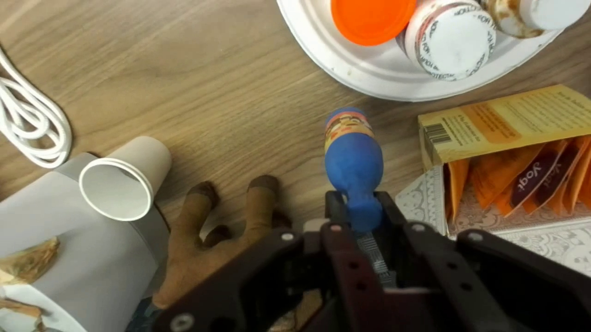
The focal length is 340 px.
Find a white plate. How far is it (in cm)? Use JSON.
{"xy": [374, 69], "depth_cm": 26.3}
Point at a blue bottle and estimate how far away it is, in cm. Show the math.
Pixel: (353, 160)
Edge pixels: (326, 173), (382, 166)
Size in the image = √((382 − 326)² + (173 − 166)²) = 56 px
Physical size ≈ 3.0 cm
Distance = focal length × physical size ÷ size in the image = 340 × 3.0 ÷ 56 = 18.2 cm
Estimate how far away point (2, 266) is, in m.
0.226
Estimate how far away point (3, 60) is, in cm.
30.1
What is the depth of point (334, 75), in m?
0.264
